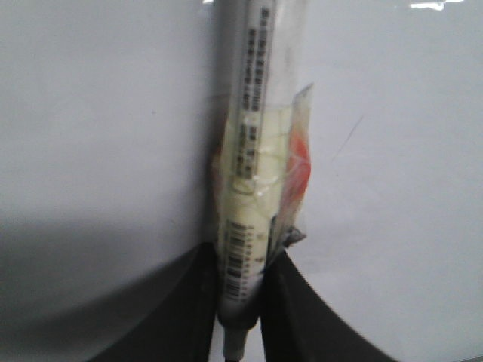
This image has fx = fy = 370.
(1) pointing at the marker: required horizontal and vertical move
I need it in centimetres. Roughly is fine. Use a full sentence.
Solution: In the wrist camera view, aligning the jaws with the marker takes a move of 0 centimetres right and 4 centimetres up.
